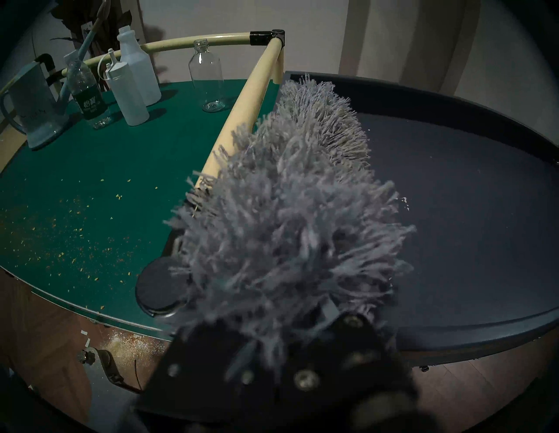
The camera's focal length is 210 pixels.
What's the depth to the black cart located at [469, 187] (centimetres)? Around 24.6cm.
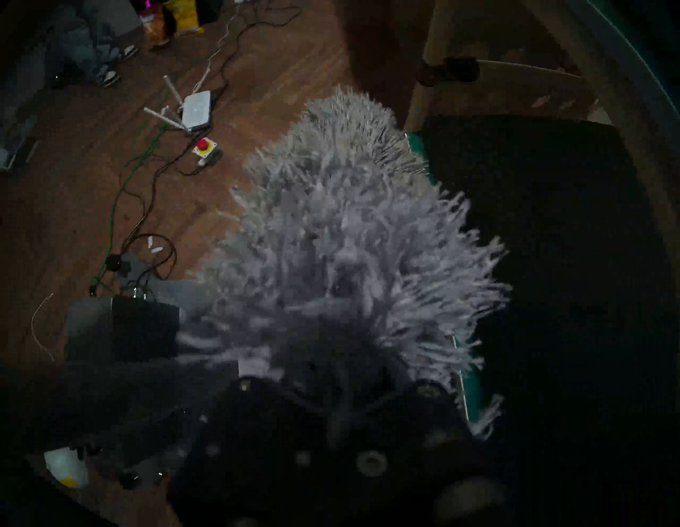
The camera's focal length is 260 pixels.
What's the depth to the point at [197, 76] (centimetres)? Around 108.4cm.
